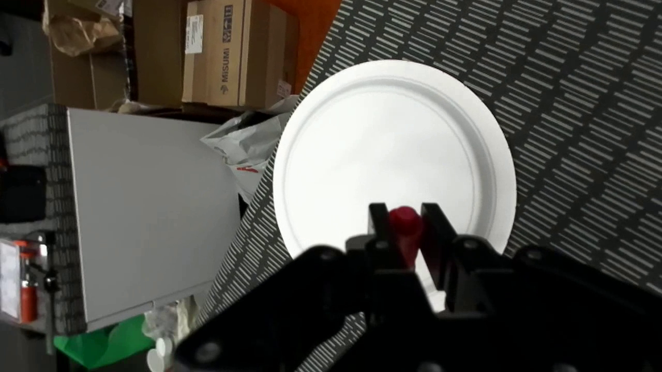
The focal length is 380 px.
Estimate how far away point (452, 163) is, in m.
0.345
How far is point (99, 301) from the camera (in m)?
0.826
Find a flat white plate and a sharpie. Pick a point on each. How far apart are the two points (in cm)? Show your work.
Flat white plate: pixel (383, 139), depth ≈ 37.7 cm
Sharpie: pixel (406, 222), depth ≈ 15.3 cm
Offset in the image plane ≈ 6.5 cm
Depth offset = 37.7 - 15.3 = 22.4 cm
Distance = √(offset in the image plane² + depth offset²) = √(6.5² + 22.4²) = 23.3 cm
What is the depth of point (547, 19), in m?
0.305
